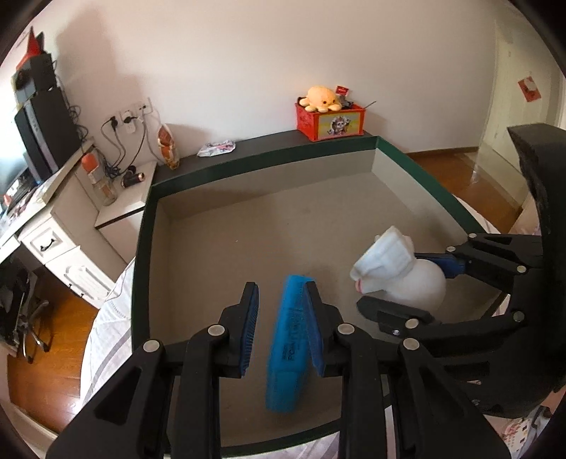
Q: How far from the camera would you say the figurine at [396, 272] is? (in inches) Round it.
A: About 4 in from the camera.
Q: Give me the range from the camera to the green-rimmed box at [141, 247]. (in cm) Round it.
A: 15 cm, roughly.
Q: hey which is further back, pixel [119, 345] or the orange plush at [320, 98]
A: The orange plush at [320, 98] is further.
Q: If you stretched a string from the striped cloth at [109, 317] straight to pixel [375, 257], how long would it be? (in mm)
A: About 239 mm.
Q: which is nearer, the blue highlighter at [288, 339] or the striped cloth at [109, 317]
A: The blue highlighter sits closer.
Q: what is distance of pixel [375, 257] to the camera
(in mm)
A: It's 117 mm away.
